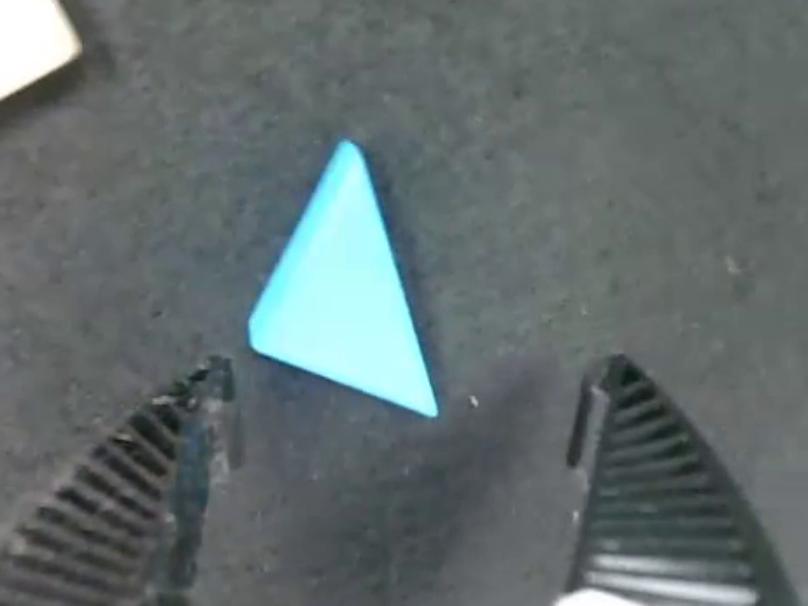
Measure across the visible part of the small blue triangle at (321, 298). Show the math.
Real size ≈ 2.6 cm
Edge pixels: (249, 320), (399, 276)
Size in pixels = sqrt((399 - 249)^2 + (320 - 276)^2) = 156 px
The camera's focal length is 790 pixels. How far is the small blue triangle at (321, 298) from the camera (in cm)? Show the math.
Distance = focal length * real size / size in pixels = 790 * 2.6 / 156 = 13.2 cm
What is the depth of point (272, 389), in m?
0.142
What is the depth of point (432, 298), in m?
0.137
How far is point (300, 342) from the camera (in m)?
0.128
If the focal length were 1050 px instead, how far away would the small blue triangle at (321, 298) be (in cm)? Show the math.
Distance = focal length * real size / size in pixels = 1050 * 2.6 / 156 = 17.5 cm
